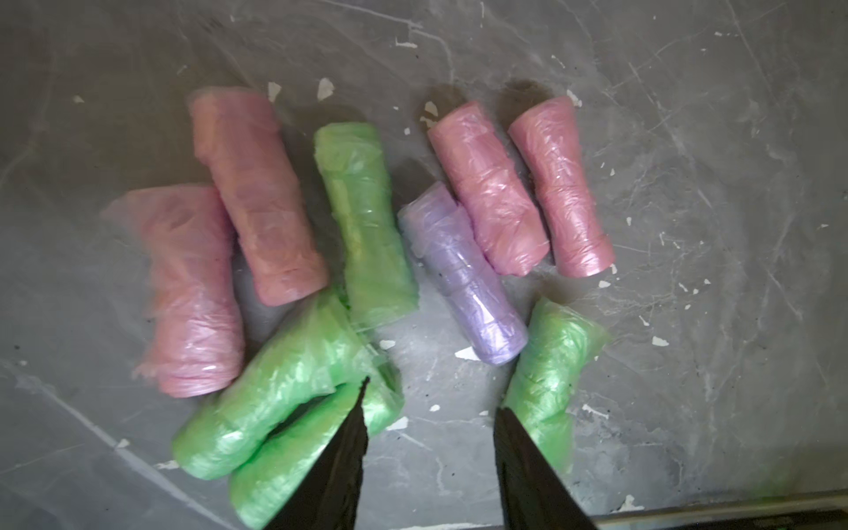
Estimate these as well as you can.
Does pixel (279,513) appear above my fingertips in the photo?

no

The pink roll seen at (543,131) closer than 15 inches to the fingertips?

yes

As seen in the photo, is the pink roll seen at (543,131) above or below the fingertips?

above

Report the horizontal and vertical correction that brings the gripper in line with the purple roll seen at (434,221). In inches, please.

0.2 right, then 1.2 up

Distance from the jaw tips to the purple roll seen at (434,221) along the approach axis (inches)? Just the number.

3.7

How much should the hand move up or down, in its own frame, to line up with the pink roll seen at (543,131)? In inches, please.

2.8 up

